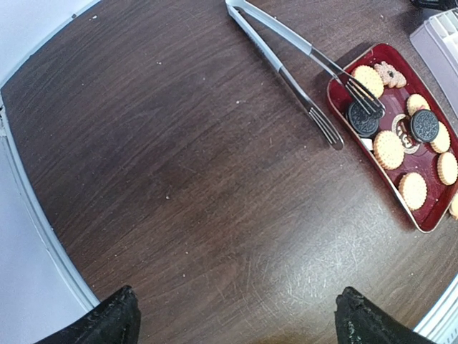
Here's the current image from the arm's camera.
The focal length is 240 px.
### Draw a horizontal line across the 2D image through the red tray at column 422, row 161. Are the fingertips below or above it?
Below.

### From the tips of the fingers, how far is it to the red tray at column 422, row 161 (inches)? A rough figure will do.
13 inches.

